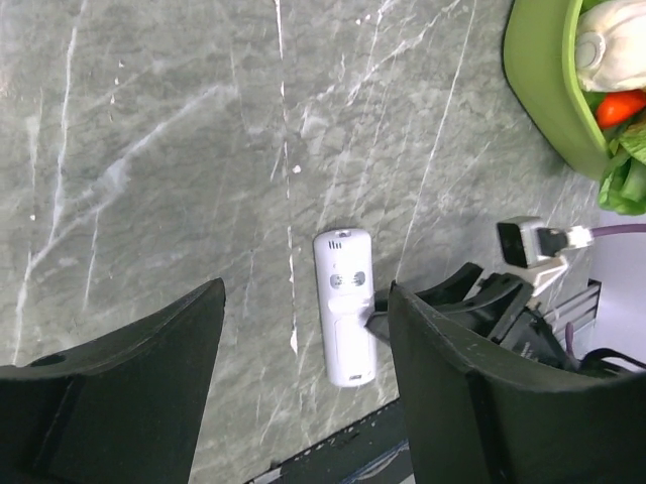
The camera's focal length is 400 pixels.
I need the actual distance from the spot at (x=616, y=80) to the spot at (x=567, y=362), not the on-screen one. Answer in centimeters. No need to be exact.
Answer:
roughly 24 centimeters
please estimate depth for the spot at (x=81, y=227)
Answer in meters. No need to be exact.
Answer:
About 0.22 meters.
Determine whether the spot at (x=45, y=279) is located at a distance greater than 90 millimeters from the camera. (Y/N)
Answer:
Y.
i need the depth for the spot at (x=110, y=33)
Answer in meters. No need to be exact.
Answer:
Roughly 0.21 meters.
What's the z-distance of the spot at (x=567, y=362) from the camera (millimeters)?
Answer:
About 327 millimeters from the camera.
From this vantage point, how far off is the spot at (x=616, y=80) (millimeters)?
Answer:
The camera is 327 millimeters from the spot at (x=616, y=80).
